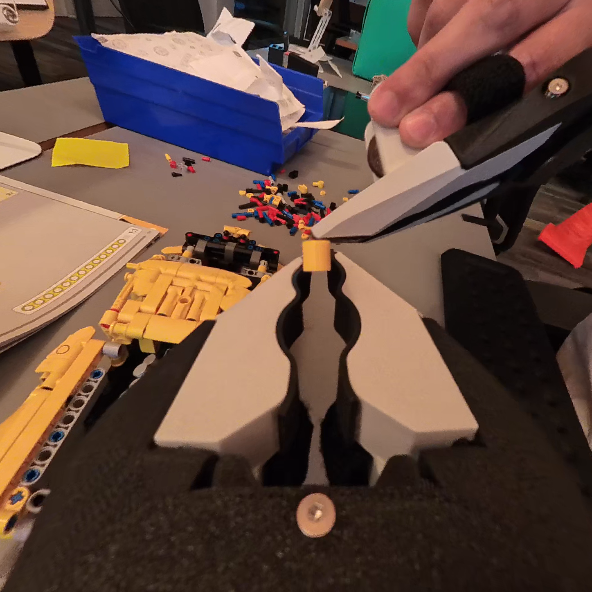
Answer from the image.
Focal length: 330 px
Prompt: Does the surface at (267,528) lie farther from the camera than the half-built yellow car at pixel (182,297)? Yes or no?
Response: No

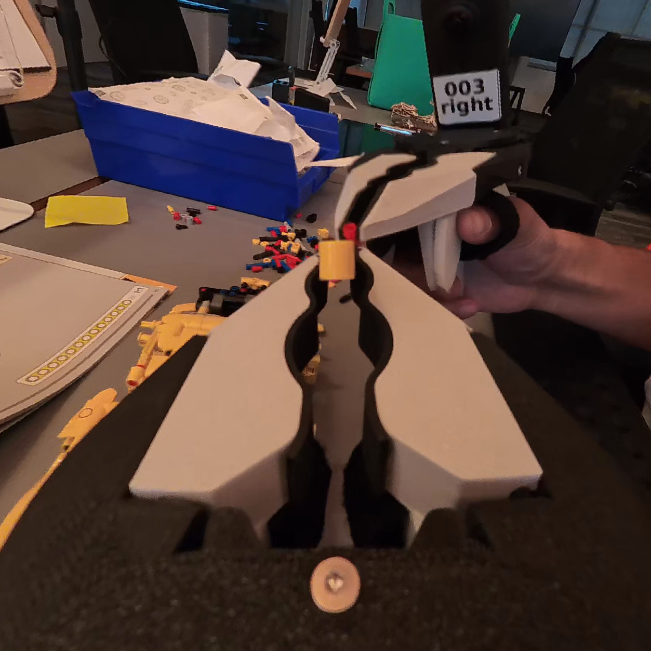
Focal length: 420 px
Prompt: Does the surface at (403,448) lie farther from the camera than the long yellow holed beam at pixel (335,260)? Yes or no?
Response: No

